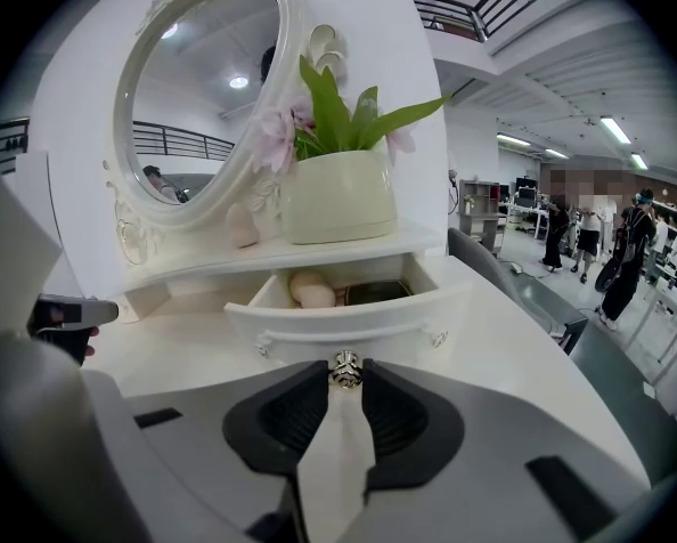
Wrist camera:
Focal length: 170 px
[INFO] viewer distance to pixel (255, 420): 4.7 cm
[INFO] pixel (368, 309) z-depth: 10.0 cm
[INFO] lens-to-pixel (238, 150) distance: 20.6 cm
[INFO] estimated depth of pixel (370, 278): 17.6 cm
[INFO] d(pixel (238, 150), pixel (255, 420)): 30.5 cm
